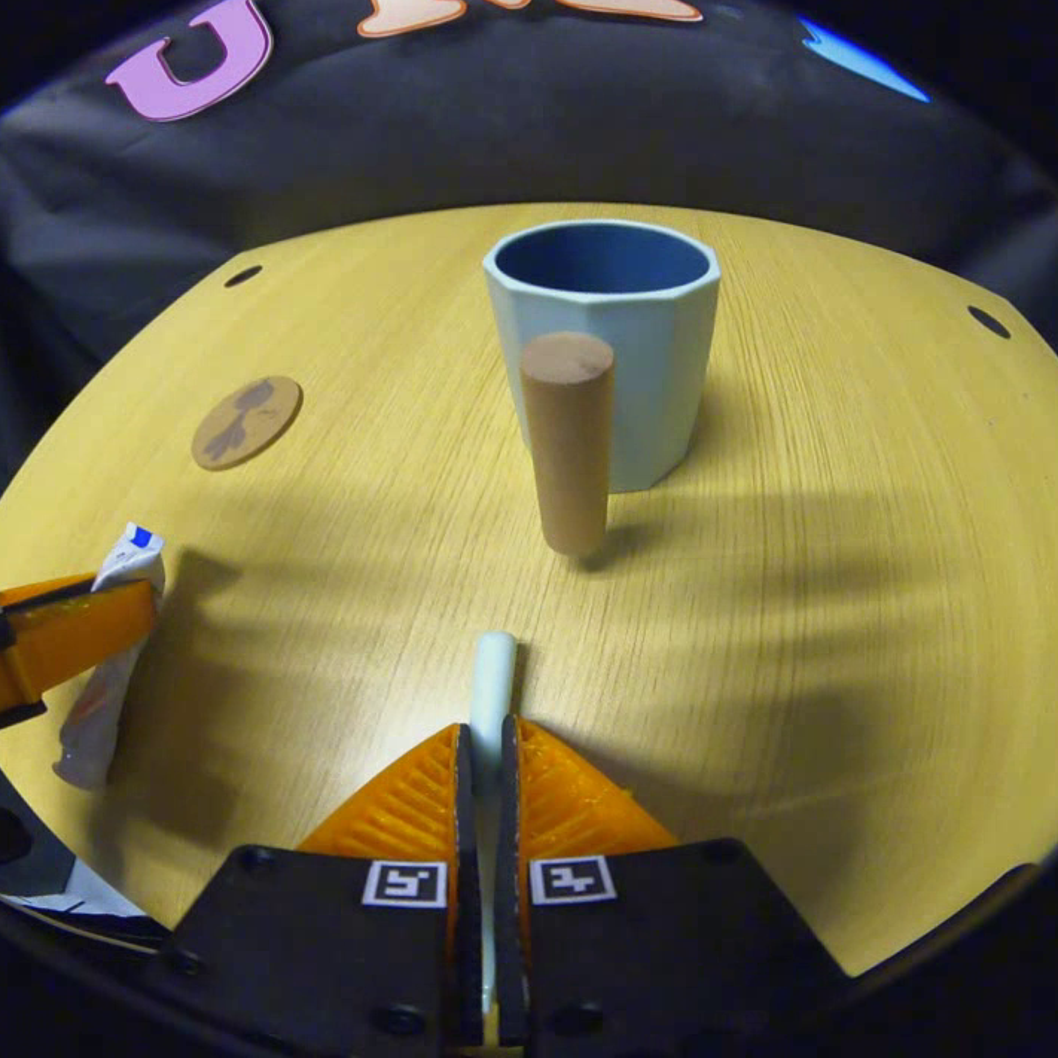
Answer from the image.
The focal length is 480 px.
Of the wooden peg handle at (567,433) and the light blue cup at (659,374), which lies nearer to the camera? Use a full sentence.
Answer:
Looking at the wooden peg handle at (567,433) and the light blue cup at (659,374), the camera sits closer to the wooden peg handle.
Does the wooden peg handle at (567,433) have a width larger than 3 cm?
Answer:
no
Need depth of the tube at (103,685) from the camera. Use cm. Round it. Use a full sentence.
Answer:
The range from the camera to the tube at (103,685) is 15 cm.
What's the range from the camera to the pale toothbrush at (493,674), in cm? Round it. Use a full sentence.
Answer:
The z-distance from the camera to the pale toothbrush at (493,674) is 15 cm.
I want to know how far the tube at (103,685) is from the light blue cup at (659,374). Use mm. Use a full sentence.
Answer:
A string stretched from the tube at (103,685) to the light blue cup at (659,374) would measure 262 mm.
